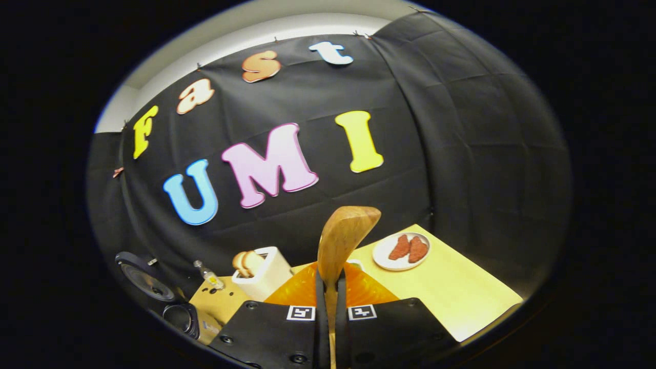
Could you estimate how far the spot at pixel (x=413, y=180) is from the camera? ~32.3 inches
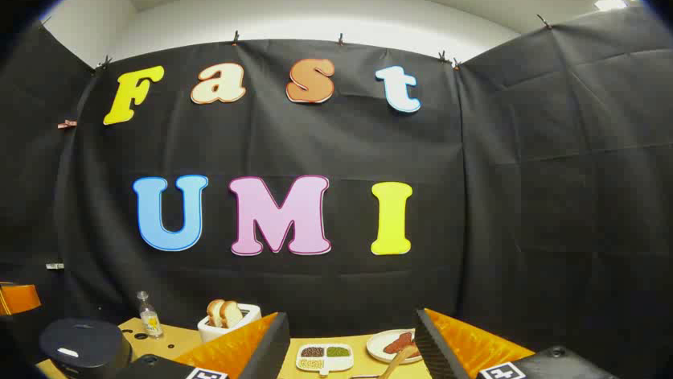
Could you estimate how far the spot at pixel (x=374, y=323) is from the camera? ~36.2 inches
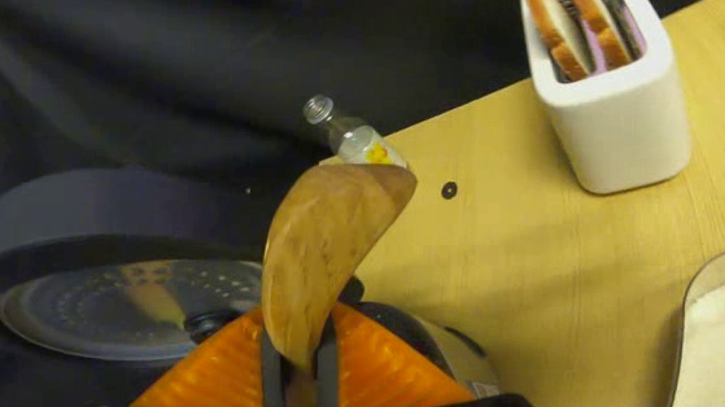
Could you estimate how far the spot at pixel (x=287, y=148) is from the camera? ~35.3 inches
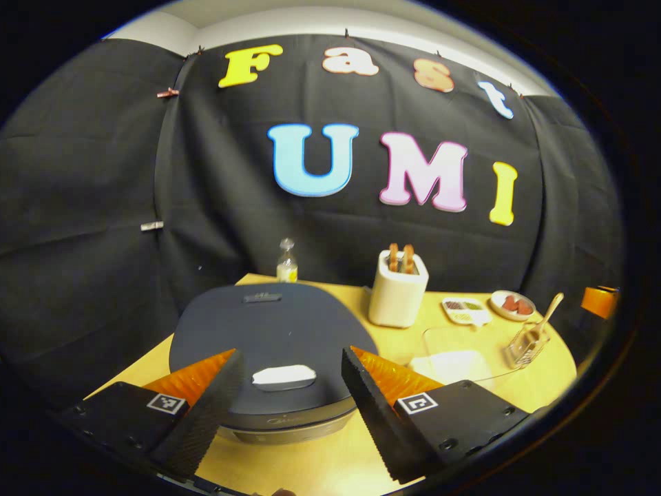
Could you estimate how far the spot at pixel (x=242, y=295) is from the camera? ~11.4 inches
